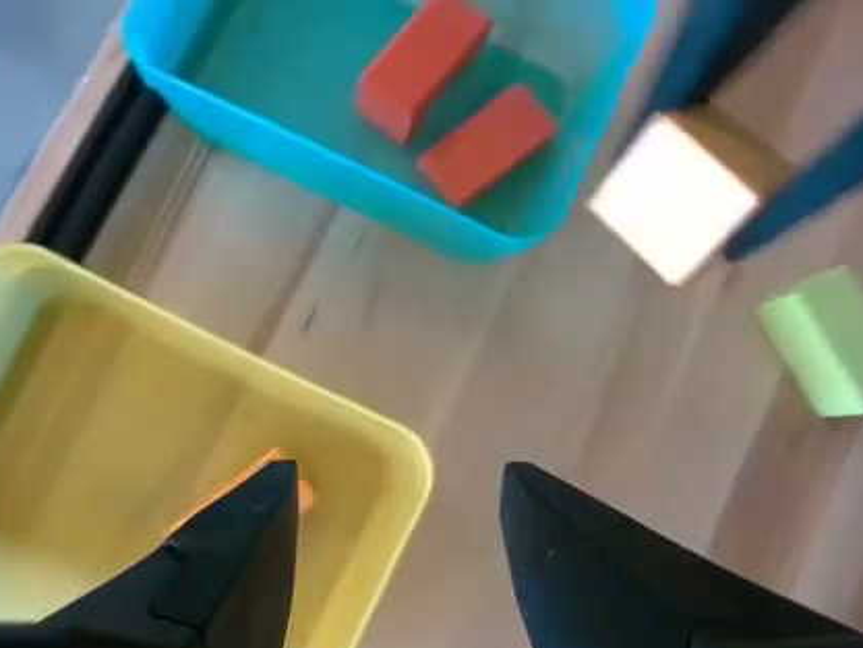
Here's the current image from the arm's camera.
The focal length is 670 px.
Q: Suppose the image were accidentally flipped horizontally. Would the light green block @ 849,359 then show up to the left or right of the red bar block @ 439,40?
1. right
2. left
A: 2
Q: Reading across the image the way English is read, which one comes later, the red bar block @ 439,40 or the light green block @ 849,359?
1. the red bar block
2. the light green block
A: 2
